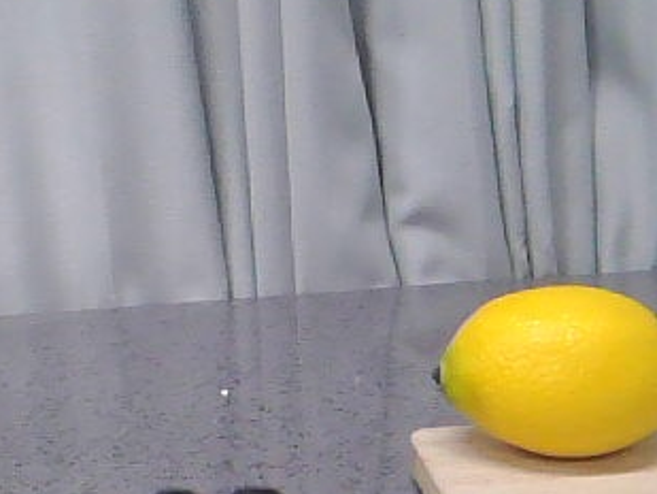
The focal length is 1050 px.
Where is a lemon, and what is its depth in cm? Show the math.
Position in the image: (562, 369)
Opposite edges: (536, 453), (595, 288)
Size in pixels = sqrt((595 - 536)**2 + (453 - 288)**2) = 175 px
Physical size ~ 6.6 cm
Depth = focal length * physical size / size in pixels = 1050 * 6.6 / 175 = 39.6 cm
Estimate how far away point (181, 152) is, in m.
0.735
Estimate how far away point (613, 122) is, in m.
0.755
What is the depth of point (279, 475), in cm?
45.0
